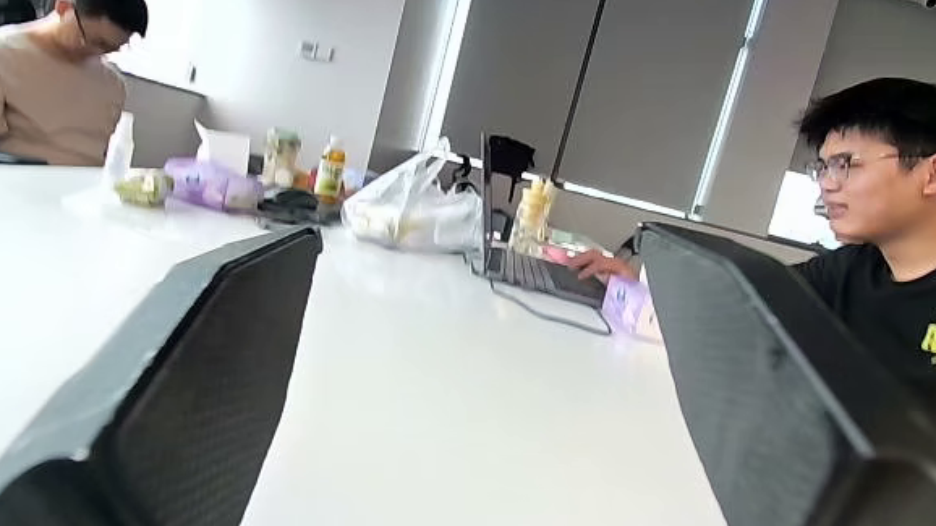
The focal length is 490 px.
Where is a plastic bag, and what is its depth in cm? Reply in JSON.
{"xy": [402, 211], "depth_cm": 86.8}
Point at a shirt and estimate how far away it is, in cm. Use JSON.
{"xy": [46, 106], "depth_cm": 130.5}
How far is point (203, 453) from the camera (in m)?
0.063
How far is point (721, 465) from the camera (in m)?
0.070
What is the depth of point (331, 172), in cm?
111.4
